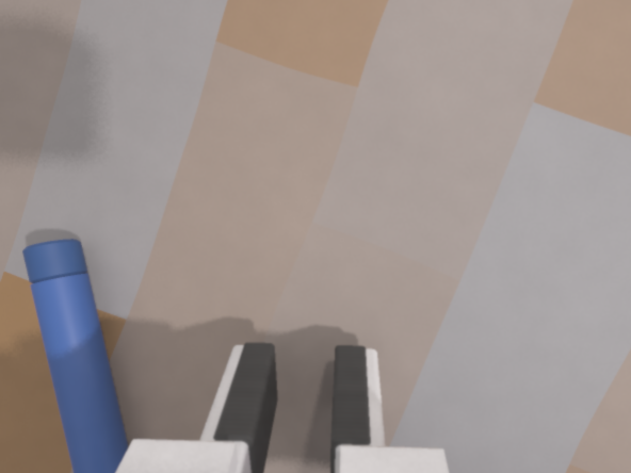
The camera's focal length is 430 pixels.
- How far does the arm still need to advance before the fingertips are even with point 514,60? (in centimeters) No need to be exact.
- ~4 centimeters
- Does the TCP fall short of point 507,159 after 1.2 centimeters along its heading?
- Yes
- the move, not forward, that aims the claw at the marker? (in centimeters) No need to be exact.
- Left 7 centimeters, up 0 centimeters
